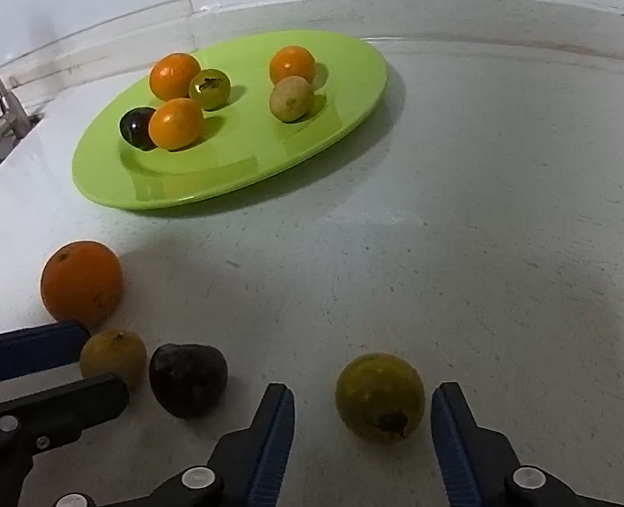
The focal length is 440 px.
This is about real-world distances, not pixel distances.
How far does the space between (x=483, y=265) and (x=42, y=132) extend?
424mm

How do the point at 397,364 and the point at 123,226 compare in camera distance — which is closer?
the point at 397,364

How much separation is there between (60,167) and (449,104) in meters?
0.291

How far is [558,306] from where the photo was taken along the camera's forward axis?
0.148 meters

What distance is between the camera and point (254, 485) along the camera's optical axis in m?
0.076

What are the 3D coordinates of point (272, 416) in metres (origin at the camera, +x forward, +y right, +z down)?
(0.098, -0.010, 0.038)

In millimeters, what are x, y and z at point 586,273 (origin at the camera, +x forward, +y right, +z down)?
(155, 112, 7)

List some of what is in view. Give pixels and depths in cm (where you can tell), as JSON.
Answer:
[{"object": "small tan-yellow fruit", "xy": [115, 350], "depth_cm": 14.9}, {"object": "dark plum", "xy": [188, 371], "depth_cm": 13.7}, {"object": "lime green plate", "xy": [226, 170]}, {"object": "green-yellow fruit", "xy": [377, 397], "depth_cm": 11.6}]

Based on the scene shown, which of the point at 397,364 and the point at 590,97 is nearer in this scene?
the point at 397,364

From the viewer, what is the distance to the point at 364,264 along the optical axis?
18.1 centimetres

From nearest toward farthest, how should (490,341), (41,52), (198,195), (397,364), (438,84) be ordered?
1. (397,364)
2. (490,341)
3. (198,195)
4. (438,84)
5. (41,52)

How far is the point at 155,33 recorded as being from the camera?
1.260 ft

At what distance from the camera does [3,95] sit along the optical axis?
1.237 ft

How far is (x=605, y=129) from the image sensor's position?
21.7 centimetres

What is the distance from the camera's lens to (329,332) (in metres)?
0.162

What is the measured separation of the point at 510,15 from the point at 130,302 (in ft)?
1.098

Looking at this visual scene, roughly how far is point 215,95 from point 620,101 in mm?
278

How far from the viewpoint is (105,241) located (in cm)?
22.7
